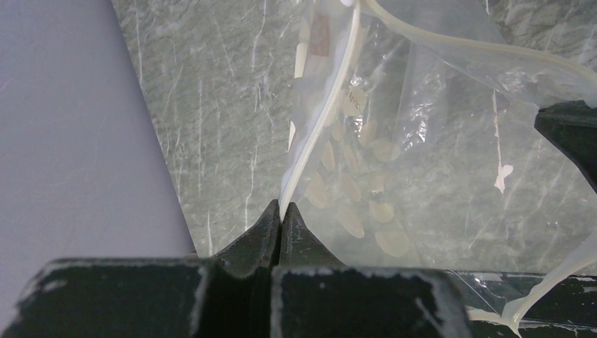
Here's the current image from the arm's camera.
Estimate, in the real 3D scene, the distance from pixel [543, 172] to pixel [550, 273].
12.2 centimeters

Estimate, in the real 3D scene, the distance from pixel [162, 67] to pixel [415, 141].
39.9 centimeters

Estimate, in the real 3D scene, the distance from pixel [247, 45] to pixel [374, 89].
18.3 centimeters

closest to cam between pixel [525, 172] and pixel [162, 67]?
Pixel [525, 172]

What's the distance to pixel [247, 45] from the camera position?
41.1 centimeters

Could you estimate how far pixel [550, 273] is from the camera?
34.4 centimeters

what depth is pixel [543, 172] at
31.8 centimeters

